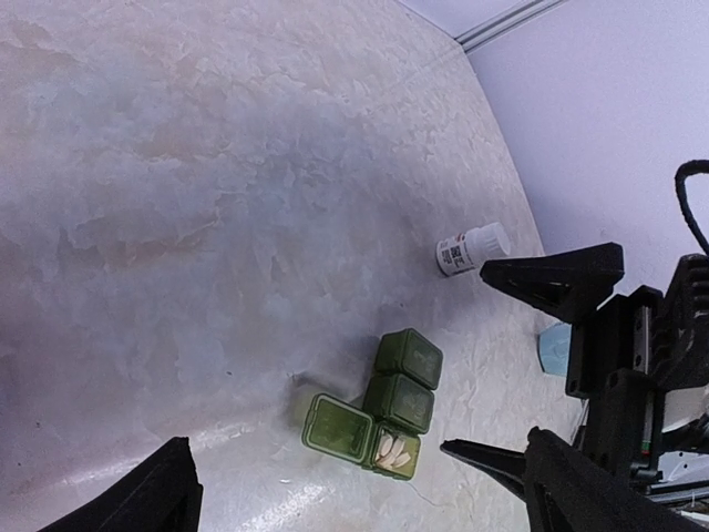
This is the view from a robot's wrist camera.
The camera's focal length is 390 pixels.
**Question:** Gust hitting the white pill bottle @ (463, 252) on its centre-facing side: would it move right or left in the photo?
**Answer:** right

**Question:** Which is nearer to bumping into the bottom border of the picture: the white pill bottle @ (463, 252) or the lid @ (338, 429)?
**Answer:** the lid

**Question:** Is the claim 'the lid is nearer the camera than the white pill bottle @ (463, 252)' true?
**Answer:** yes

**Question:** Would the lid lead if the lid and the white pill bottle @ (463, 252) got reeled in toward the camera together?
**Answer:** yes

**Question:** If the lid slides right in the image, does the sideways gap between it and the white pill bottle @ (463, 252) get smaller?
**Answer:** yes

